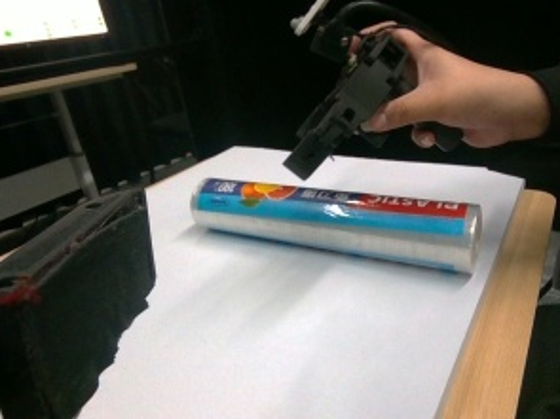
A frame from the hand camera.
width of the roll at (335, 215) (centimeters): 6
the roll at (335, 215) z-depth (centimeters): 39
